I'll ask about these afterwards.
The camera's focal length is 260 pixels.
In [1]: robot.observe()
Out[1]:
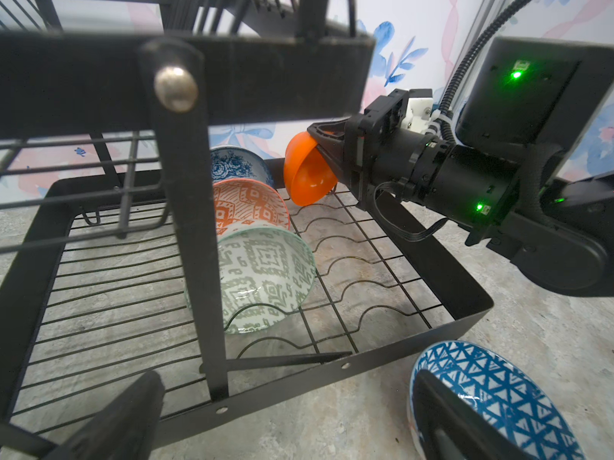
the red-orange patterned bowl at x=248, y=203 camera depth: 25.6 cm
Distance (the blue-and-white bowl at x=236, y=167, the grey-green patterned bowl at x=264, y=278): 13.4 cm
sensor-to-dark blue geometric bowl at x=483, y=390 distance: 24.1 cm
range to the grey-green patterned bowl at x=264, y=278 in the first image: 28.1 cm
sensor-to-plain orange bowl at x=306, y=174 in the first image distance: 37.0 cm
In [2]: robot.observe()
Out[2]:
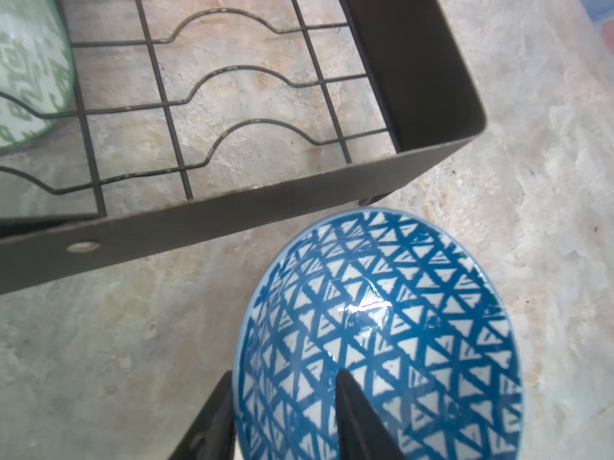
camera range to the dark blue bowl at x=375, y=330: 14.2 cm
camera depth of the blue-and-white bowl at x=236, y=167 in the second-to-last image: 31.6 cm
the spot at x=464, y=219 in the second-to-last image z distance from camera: 22.7 cm
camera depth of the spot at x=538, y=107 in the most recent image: 25.1 cm
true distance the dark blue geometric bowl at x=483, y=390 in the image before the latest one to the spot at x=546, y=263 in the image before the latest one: 12.7 cm
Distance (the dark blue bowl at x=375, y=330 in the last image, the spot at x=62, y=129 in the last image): 19.5 cm
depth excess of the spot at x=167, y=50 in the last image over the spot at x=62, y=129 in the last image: 2.4 cm
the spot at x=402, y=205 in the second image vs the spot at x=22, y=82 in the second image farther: the spot at x=402, y=205 in the second image
